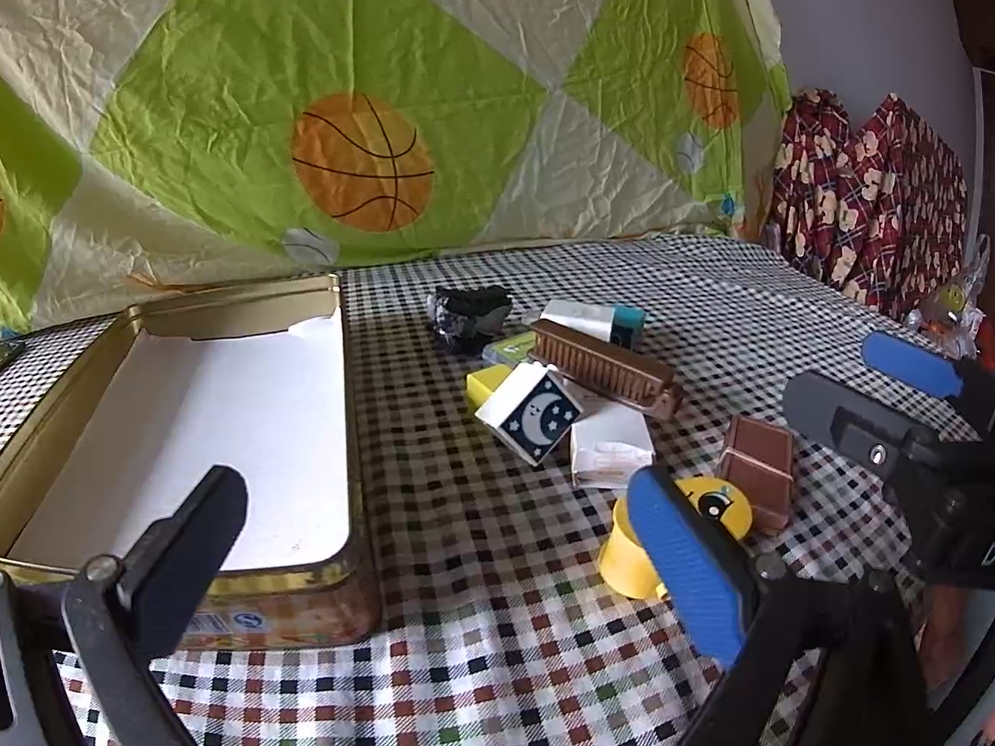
I want to know how far the brown bar at pixel (613, 371) is from the camera. In centimetres, please. A rough figure will do.
23 cm
I want to know how far the gold tin is from the camera. In centimetres, please. A rough figure will do.
13 cm
I want to know how far the basketball-print sheet at pixel (146, 60) is from the camera. In centimetres, please. A rough figure will do.
34 cm
